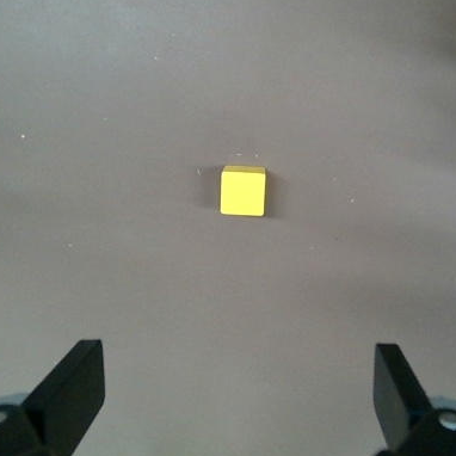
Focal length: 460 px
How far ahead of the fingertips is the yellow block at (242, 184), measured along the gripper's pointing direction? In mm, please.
Estimated 360 mm.

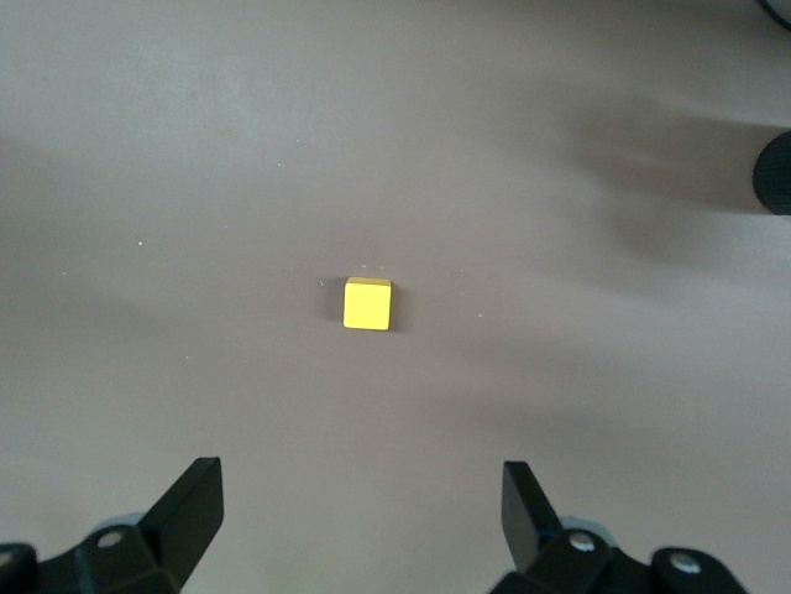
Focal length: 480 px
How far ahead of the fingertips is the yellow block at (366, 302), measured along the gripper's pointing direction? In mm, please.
Estimated 361 mm.

